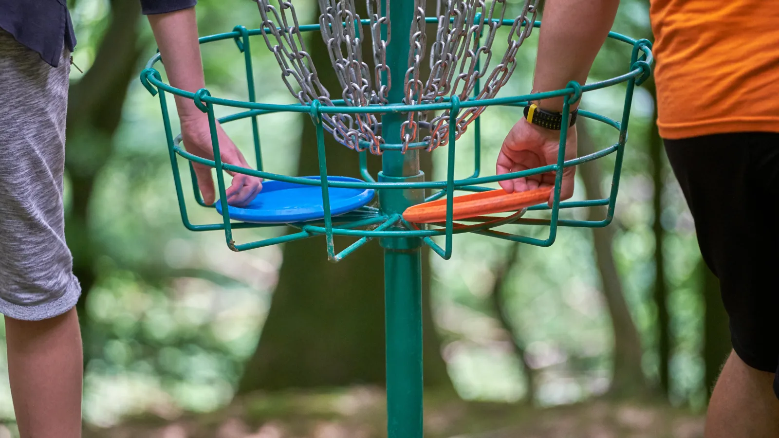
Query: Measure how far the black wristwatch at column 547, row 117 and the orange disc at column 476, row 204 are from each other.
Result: Around 18.0 cm, point to point.
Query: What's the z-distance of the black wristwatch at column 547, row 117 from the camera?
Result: Depth: 163.5 cm.
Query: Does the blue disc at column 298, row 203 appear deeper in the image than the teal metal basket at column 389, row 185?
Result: yes
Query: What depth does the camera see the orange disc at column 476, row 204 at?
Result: Estimated at 154.8 cm.
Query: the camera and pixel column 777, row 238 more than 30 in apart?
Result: yes
